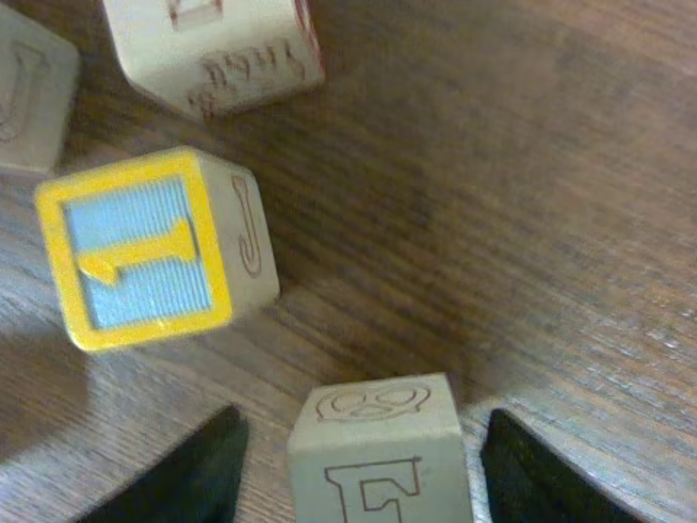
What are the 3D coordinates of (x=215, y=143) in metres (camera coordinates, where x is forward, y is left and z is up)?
(0.110, 0.031, 0.028)

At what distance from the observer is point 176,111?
11.1cm

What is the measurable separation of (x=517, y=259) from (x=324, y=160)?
0.05 metres

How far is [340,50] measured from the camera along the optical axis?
0.348 feet

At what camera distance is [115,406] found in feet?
0.39

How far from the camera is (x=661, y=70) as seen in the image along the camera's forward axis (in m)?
0.10

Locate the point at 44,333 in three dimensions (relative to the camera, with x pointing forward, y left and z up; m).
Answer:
(0.118, 0.075, -0.018)

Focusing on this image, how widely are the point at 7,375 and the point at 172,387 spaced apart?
0.142 feet

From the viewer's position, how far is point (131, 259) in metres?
0.08

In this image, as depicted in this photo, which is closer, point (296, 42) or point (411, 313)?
point (296, 42)

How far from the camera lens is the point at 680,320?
10.2 centimetres

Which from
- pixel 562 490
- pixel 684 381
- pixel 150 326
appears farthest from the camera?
pixel 684 381

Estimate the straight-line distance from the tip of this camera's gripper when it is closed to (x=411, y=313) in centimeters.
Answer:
2.9

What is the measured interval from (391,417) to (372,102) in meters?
0.07

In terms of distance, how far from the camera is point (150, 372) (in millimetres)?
116

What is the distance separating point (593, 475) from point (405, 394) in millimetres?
52

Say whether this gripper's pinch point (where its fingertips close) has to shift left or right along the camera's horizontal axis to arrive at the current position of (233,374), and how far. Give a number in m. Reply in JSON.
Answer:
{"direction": "left", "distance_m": 0.030}

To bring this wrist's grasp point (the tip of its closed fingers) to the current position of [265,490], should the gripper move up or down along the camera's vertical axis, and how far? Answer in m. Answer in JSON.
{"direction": "down", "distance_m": 0.021}

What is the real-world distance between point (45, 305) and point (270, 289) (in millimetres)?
60

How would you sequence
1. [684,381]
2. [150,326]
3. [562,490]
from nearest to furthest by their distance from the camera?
1. [562,490]
2. [150,326]
3. [684,381]

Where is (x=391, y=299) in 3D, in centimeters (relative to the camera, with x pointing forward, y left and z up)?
(10.8, -1.0, -0.9)

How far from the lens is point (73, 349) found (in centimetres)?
11.8

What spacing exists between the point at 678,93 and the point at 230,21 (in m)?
0.09

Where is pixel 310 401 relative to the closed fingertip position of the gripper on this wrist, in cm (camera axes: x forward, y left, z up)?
(0.4, 1.0, 0.5)

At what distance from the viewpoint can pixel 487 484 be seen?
3.56 inches

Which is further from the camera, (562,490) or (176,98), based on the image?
(176,98)

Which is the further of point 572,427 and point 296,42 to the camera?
point 572,427
